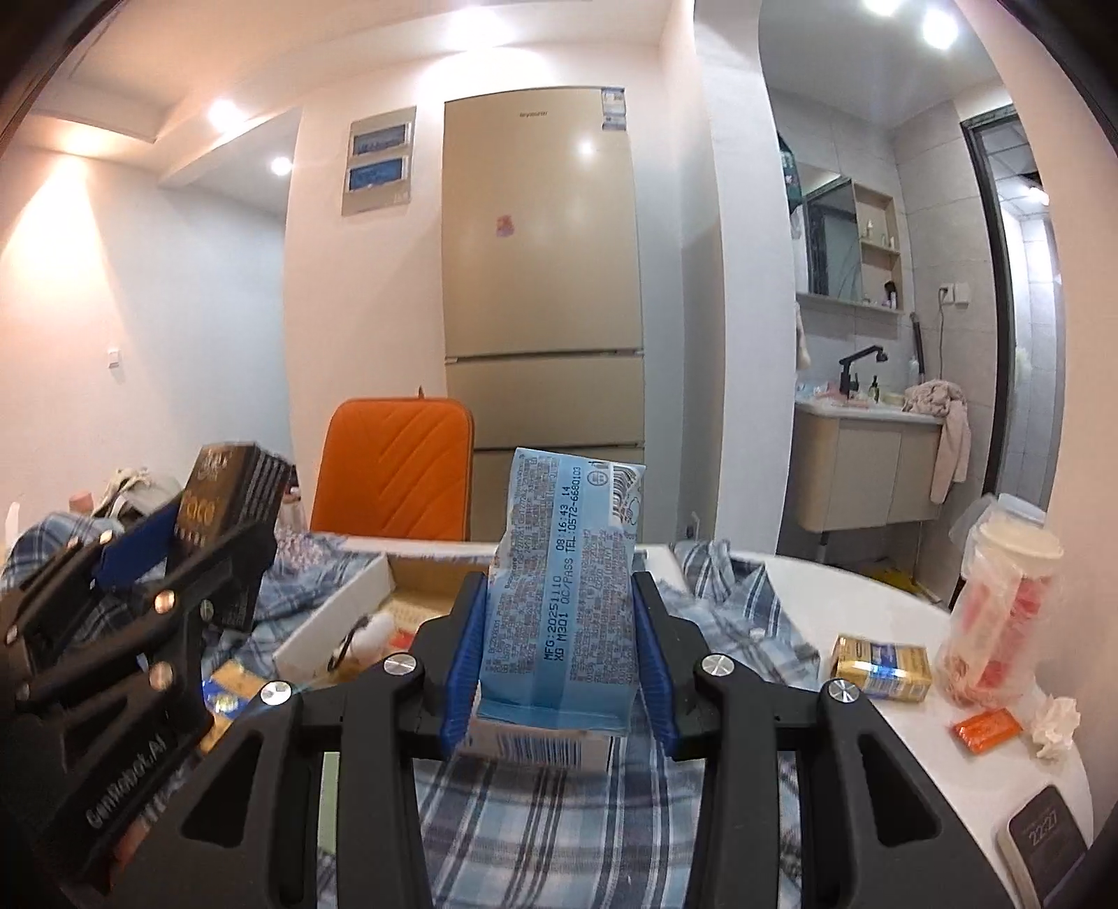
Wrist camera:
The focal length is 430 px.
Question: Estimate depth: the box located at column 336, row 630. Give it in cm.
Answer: Around 31.5 centimeters

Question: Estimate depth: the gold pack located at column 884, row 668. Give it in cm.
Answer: Around 22.5 centimeters

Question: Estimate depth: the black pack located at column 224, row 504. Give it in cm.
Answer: Around 11.0 centimeters

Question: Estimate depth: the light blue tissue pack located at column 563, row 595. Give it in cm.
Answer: Around 10.1 centimeters

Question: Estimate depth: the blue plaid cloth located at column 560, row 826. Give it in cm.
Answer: Around 17.4 centimeters

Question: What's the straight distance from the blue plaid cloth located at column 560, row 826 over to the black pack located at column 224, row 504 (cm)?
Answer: Around 22.2 centimeters

